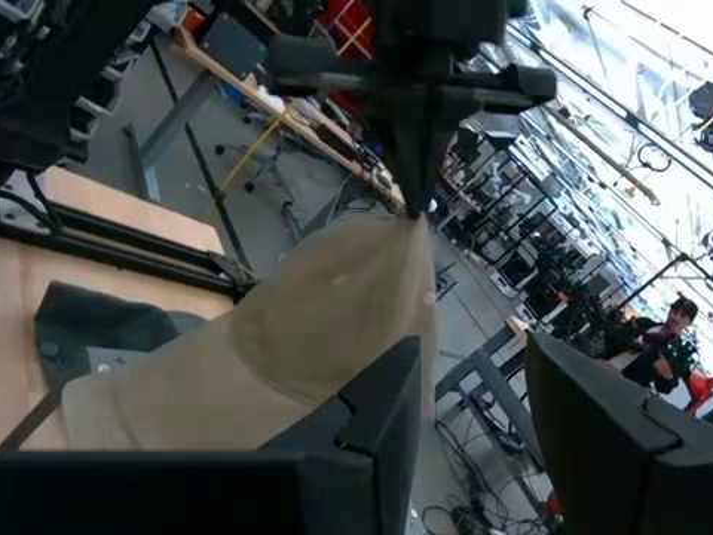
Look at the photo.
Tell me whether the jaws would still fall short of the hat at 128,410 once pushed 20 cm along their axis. no
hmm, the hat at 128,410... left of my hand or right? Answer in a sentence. From the hand's current position, the hat at 128,410 is to the left.
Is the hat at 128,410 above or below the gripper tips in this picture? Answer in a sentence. The hat at 128,410 appears below the gripper tips in the picture.
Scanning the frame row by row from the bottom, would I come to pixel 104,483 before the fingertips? Yes.
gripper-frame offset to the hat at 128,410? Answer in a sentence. The TCP reaches the hat at 128,410 after a tool-frame translation of 20.5 cm left, 13.9 cm down and 16.3 cm forward.
